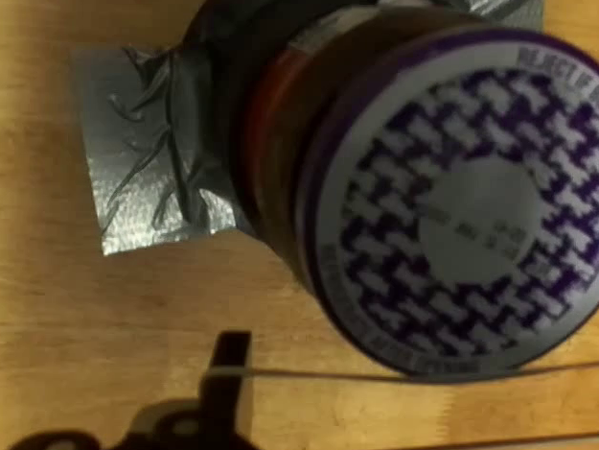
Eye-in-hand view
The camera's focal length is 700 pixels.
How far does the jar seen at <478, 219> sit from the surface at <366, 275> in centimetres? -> 2.2 centimeters.
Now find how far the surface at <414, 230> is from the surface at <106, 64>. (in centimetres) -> 15.3 centimeters.
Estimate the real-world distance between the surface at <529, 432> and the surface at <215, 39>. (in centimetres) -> 22.7 centimeters.
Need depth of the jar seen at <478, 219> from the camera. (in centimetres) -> 12.3 centimeters.
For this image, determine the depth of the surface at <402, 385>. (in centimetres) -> 30.4 centimeters.
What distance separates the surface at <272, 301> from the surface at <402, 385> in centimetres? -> 7.3 centimeters.
